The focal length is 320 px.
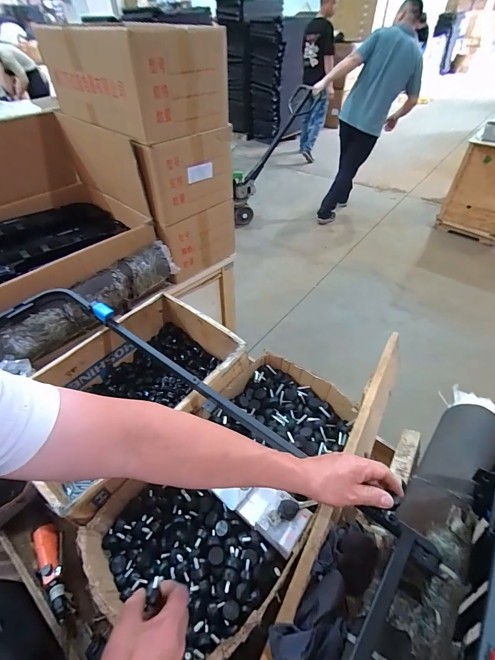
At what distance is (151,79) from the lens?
0.896 meters

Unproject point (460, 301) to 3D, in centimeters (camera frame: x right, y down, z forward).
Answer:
(142.1, -19.0, 212.8)

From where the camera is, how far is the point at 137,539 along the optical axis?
0.624 meters

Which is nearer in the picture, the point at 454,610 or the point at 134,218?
the point at 454,610

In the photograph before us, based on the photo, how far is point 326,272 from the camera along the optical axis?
2.537 metres

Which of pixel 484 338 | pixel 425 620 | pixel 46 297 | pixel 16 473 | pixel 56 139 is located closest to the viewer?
pixel 16 473

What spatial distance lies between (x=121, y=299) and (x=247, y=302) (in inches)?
49.28

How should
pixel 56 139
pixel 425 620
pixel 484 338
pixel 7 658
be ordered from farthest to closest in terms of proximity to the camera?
pixel 484 338 → pixel 56 139 → pixel 7 658 → pixel 425 620

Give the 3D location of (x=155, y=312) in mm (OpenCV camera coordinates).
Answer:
(-285, -53, 989)

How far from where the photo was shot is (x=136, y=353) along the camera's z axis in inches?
38.40

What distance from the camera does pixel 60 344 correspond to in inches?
36.30

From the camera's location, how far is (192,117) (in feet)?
3.387

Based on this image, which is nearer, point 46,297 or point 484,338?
point 46,297

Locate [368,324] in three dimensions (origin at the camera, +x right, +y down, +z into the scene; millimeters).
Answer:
(843, -41, 2228)

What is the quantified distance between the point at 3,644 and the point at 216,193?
4.287 ft

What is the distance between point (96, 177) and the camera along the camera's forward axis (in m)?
1.270

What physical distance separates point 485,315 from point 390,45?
179.4 centimetres

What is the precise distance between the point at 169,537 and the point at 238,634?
0.218 metres

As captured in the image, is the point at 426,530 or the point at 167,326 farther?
the point at 167,326

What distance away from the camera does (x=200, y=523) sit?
2.140 feet

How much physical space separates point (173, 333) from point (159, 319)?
6.2 cm

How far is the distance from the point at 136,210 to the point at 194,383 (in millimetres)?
814

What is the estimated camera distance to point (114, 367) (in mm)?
949
